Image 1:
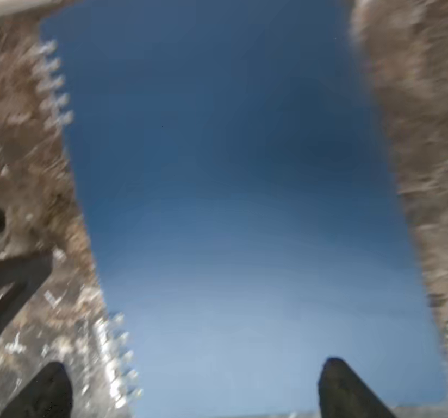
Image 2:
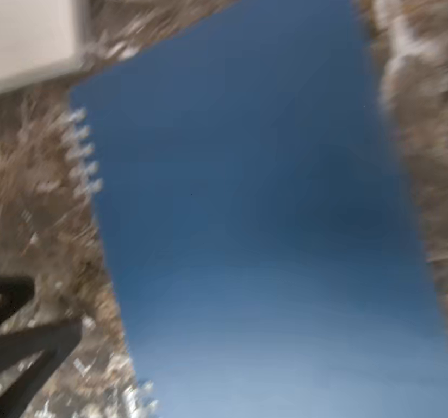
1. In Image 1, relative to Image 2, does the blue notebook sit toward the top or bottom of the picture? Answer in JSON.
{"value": "top"}
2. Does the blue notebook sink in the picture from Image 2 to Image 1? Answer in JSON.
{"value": "no"}
